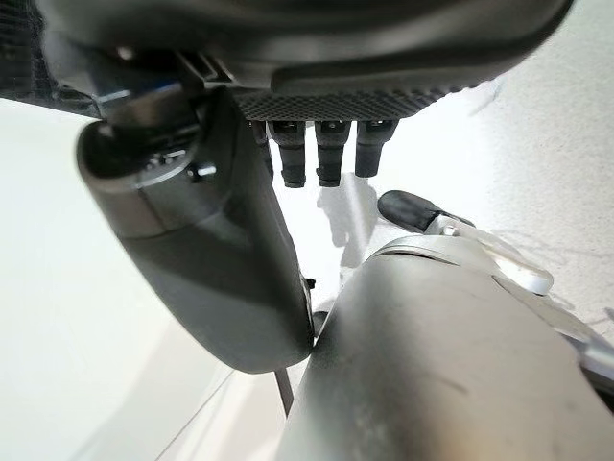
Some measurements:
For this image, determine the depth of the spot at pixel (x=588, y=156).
56.3 cm
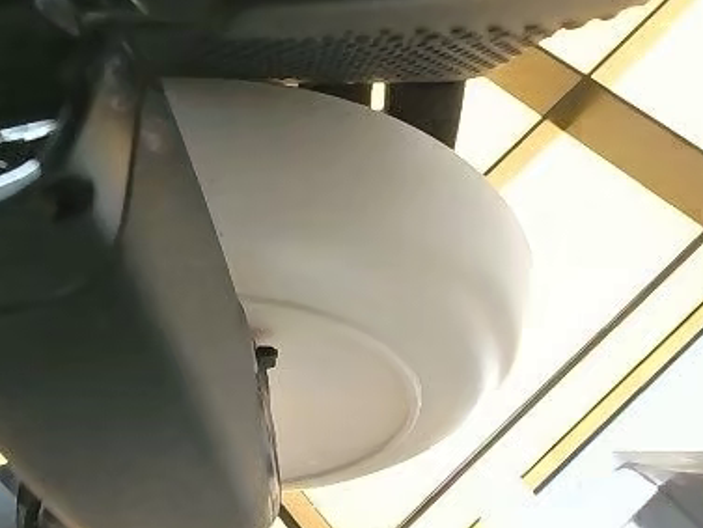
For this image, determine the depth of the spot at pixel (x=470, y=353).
11.6 cm
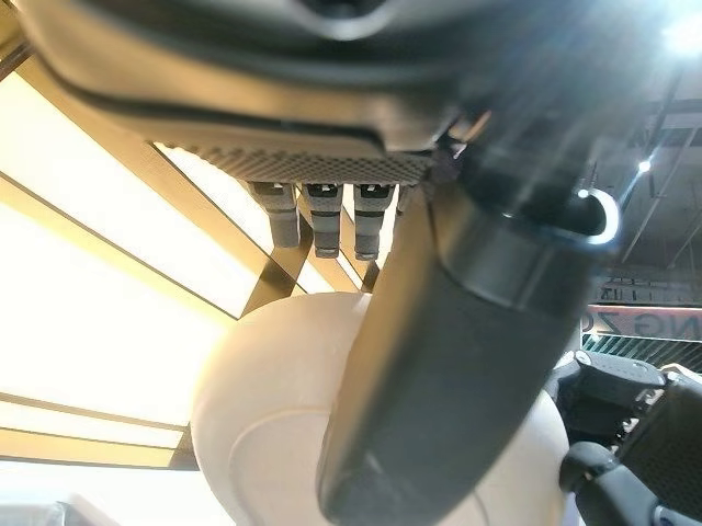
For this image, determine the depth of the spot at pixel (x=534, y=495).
12.2 cm
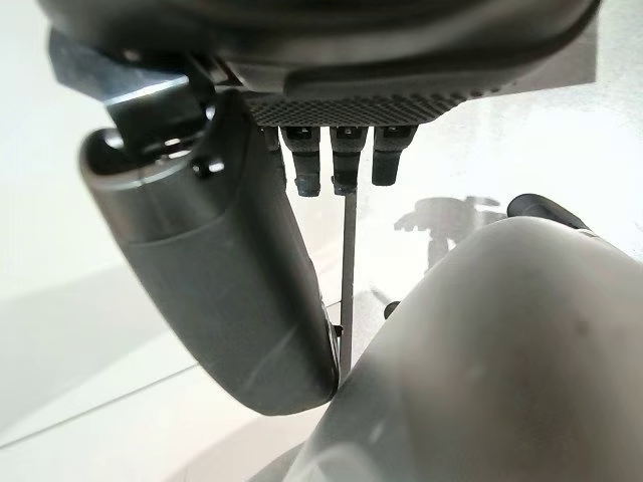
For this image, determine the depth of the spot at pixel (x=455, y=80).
6.2 cm
